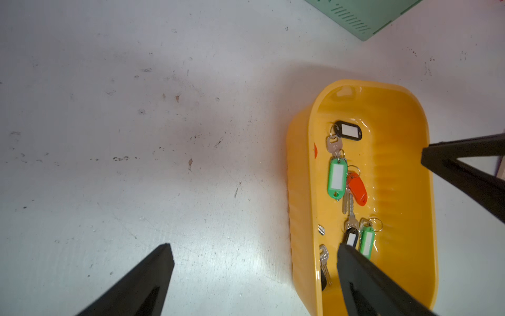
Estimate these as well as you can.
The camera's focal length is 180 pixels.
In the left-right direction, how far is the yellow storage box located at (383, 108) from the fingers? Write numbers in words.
right sixteen centimetres
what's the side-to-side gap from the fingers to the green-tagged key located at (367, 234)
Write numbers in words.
right sixteen centimetres
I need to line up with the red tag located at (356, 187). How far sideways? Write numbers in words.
right fourteen centimetres
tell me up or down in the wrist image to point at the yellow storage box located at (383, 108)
up
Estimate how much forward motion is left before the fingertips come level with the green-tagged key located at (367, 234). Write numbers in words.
eleven centimetres
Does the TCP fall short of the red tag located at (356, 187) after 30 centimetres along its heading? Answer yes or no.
no
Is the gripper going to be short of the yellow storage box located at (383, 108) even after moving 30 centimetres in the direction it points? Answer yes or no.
no
